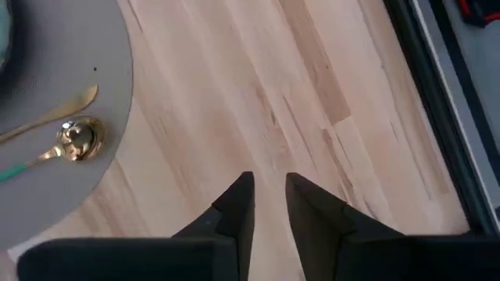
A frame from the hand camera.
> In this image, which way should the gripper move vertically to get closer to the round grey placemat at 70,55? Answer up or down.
Up.
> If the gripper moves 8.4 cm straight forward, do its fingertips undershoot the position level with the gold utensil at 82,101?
Yes.
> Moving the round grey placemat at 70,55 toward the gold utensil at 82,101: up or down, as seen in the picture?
Down.
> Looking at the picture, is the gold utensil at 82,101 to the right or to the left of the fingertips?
Left.
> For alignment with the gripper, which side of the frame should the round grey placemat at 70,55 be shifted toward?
Right.
